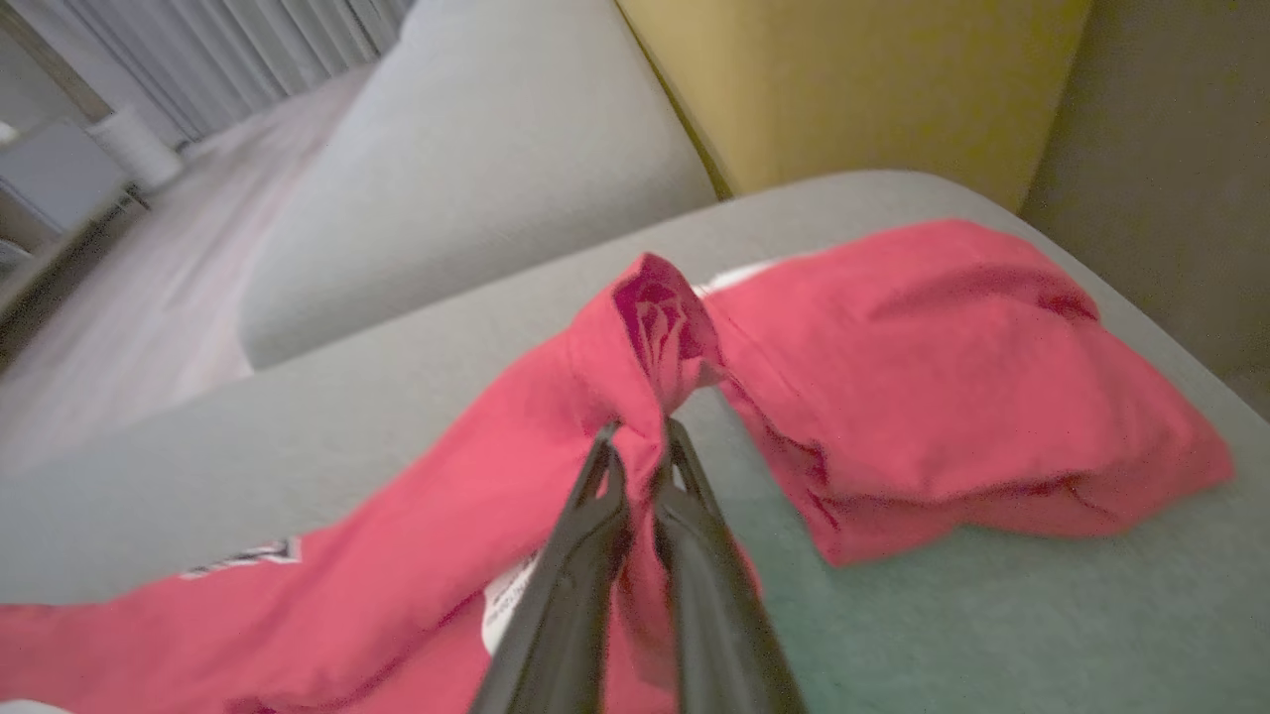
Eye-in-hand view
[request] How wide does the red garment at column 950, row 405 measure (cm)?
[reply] My estimate is 15.0 cm.
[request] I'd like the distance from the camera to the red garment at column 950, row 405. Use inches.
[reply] Around 6.4 in.
